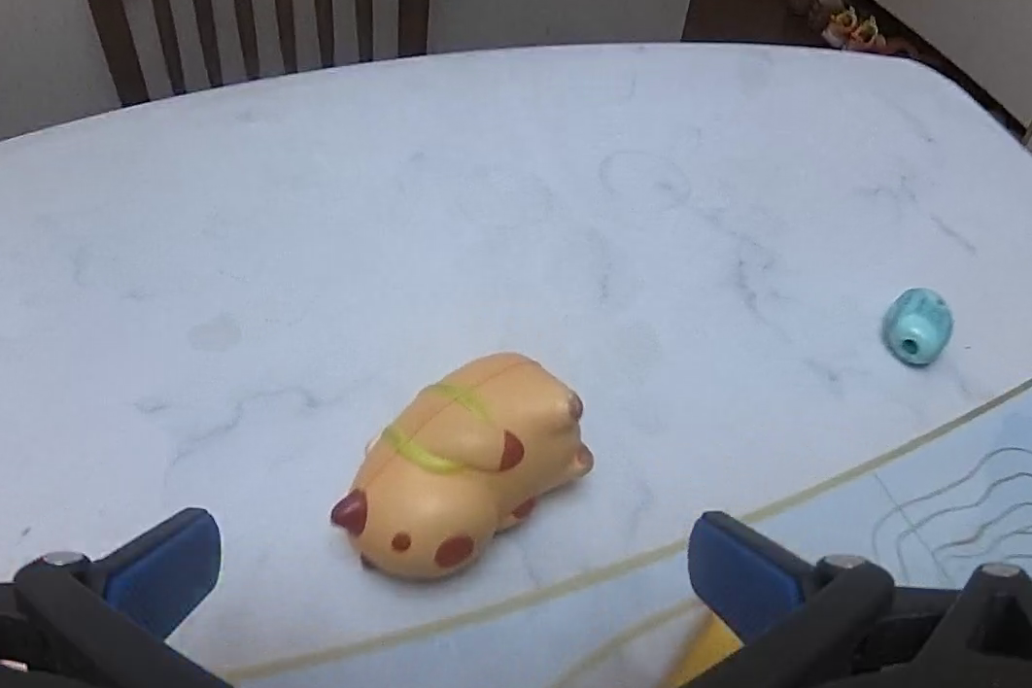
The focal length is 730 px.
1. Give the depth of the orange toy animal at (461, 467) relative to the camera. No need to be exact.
Approx. 19 centimetres.
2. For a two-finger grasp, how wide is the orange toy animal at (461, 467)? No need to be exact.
Approx. 4 centimetres.
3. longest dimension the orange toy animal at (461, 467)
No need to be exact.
Approx. 7 centimetres.
